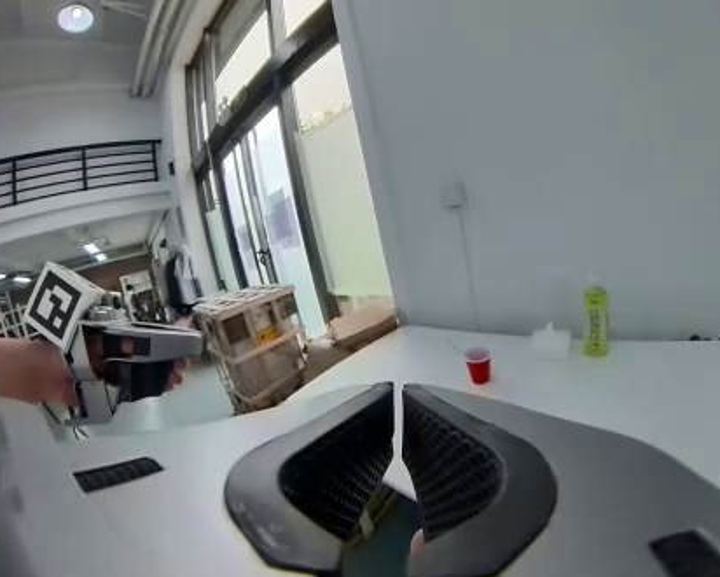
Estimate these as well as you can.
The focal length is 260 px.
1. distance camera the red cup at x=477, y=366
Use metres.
0.593 m.
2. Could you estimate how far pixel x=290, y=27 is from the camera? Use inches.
59.1 in.
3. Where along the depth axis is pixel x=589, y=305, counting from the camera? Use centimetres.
49.0 cm.
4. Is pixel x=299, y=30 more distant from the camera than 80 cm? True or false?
True.
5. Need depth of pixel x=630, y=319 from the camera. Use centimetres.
56.6 cm.
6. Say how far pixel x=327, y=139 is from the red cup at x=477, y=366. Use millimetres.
1608 mm.
